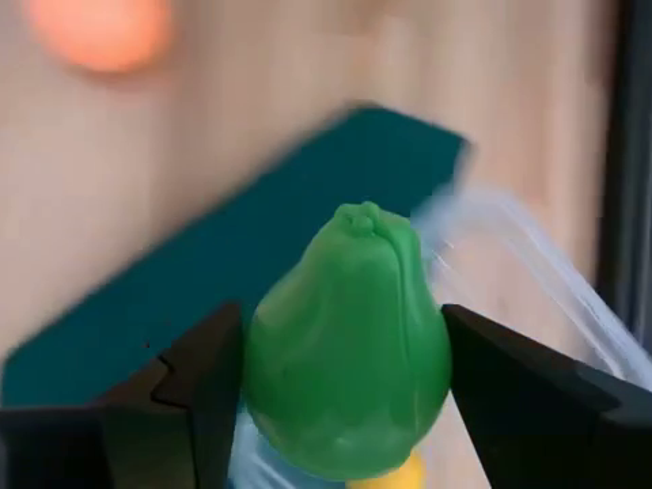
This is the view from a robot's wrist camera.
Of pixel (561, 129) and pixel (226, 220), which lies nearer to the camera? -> Pixel (226, 220)
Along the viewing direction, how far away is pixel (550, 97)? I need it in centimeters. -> ~28.3 cm
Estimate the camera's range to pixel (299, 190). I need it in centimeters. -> ~23.4 cm
